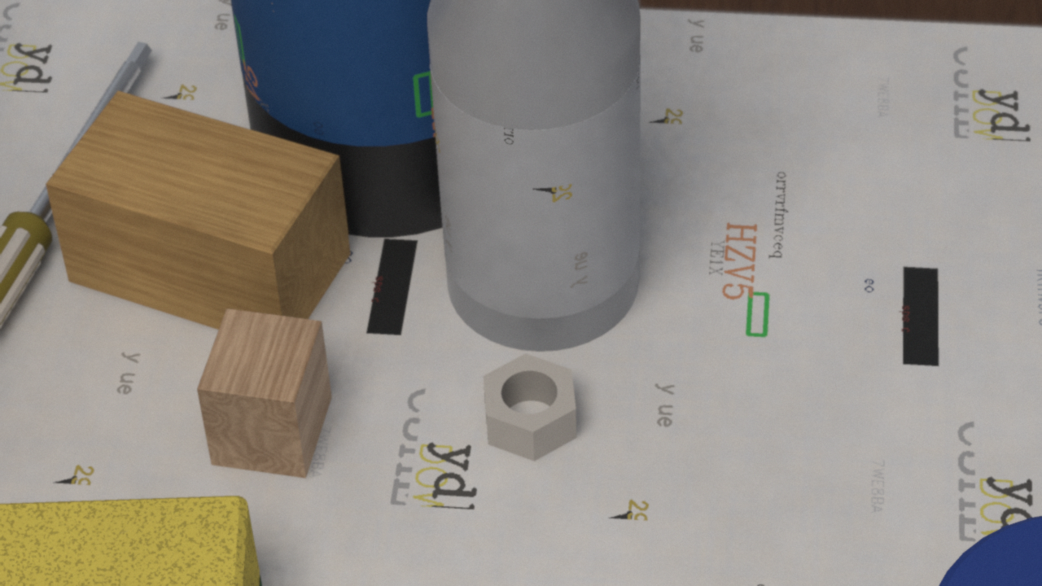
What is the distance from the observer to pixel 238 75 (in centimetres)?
86.1

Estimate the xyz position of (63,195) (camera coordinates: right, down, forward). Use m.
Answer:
(-0.135, -0.029, 0.769)

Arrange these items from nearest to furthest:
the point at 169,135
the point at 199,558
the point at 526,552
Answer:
the point at 199,558 < the point at 526,552 < the point at 169,135

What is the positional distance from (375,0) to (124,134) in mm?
96

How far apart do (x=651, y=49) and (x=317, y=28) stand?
0.15 meters

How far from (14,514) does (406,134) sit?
17.0cm

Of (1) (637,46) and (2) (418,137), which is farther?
(2) (418,137)

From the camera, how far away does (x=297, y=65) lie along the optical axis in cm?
76.3

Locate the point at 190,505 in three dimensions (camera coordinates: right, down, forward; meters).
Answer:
(-0.088, 0.056, 0.691)

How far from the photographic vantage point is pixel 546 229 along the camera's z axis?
0.74m

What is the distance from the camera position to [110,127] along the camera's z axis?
782mm

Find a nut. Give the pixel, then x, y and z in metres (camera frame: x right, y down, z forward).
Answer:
(530, 387), at (0.003, 0.027, 0.759)

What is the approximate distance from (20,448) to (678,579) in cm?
19.6

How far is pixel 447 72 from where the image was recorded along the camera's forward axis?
2.324 ft

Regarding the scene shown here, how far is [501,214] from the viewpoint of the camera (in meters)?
0.73

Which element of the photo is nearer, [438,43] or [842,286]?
[438,43]

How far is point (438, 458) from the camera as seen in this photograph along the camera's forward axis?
750 millimetres

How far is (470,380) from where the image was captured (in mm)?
769
